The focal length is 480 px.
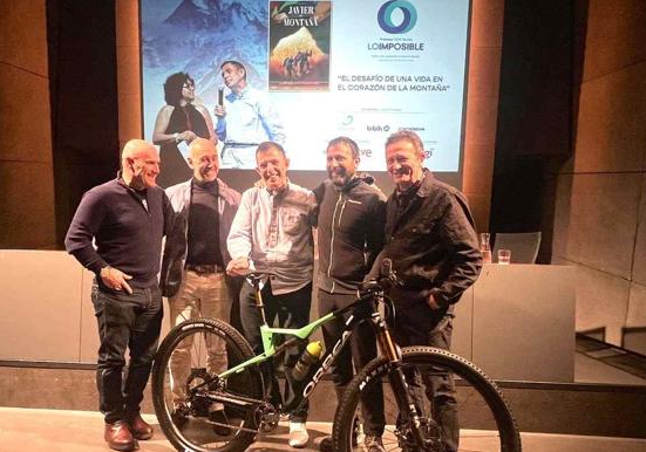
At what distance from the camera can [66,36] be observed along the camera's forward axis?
5.39 m

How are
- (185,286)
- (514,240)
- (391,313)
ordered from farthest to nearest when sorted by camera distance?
1. (514,240)
2. (185,286)
3. (391,313)

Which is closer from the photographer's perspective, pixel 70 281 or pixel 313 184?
pixel 70 281

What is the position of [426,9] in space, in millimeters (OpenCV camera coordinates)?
(1050, -2210, 4923)

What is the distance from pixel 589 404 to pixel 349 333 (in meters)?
1.93

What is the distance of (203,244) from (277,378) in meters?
1.01

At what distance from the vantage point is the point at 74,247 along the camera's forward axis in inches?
104

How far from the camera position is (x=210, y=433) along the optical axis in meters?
3.12

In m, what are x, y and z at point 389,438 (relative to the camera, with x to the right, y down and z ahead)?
(0.43, 1.37, 3.07)

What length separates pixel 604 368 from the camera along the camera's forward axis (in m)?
3.77

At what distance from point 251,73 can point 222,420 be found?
3561 millimetres

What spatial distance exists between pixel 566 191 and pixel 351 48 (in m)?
2.91

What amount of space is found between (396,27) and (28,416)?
4728 mm

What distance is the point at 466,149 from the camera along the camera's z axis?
5.27m

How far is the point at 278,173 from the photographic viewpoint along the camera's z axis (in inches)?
119

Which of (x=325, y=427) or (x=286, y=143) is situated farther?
(x=286, y=143)

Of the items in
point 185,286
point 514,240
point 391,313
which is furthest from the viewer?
point 514,240

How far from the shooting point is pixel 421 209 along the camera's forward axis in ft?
8.49

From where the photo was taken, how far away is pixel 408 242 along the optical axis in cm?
261

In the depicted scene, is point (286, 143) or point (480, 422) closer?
point (480, 422)

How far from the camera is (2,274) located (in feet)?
11.5

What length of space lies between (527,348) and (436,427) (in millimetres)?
1421

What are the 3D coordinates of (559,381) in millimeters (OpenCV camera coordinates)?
(1633, 1074, 3357)
